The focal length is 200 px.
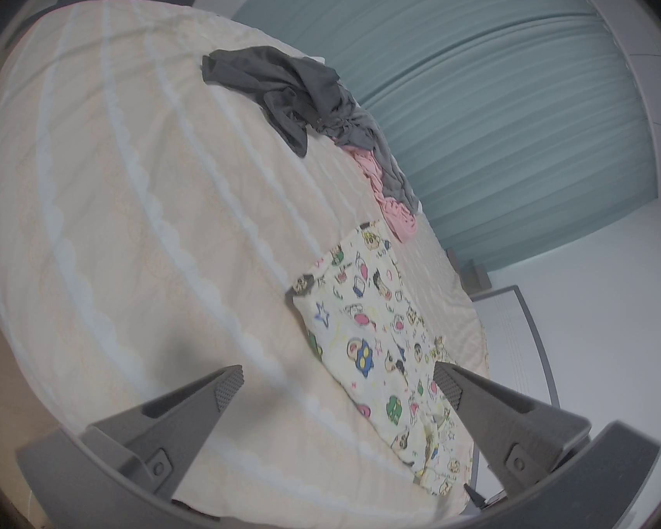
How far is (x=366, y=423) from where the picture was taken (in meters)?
0.214

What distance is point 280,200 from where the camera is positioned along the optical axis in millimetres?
249

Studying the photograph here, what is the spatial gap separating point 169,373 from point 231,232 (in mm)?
131

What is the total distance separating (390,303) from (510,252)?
176.3 cm

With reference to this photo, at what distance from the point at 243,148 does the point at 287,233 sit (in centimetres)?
13.0

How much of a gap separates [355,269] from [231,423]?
0.242 m

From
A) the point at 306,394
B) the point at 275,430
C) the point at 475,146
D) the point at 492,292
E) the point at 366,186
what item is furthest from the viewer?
the point at 492,292

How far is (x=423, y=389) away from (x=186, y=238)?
0.497 meters

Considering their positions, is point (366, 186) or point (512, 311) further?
point (512, 311)

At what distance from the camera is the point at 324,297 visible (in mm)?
207

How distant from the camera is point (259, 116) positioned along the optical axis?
271 mm

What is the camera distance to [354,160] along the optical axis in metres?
0.525

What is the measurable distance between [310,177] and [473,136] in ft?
4.705

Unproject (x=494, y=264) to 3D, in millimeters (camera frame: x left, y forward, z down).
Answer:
(-1488, 1492, -9)

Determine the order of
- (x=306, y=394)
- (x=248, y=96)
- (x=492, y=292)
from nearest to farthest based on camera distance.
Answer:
(x=306, y=394) → (x=248, y=96) → (x=492, y=292)

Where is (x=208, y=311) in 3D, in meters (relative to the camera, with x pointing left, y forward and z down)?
(0.096, 0.141, 0.036)

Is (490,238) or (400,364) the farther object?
(490,238)

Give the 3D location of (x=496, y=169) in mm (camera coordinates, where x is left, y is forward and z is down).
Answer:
(-1172, 1076, -688)

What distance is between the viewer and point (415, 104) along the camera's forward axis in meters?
1.076

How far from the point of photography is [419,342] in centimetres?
42.9

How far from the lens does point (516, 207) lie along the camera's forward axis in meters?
1.139

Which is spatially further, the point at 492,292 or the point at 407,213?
the point at 492,292

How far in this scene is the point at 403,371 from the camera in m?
0.299
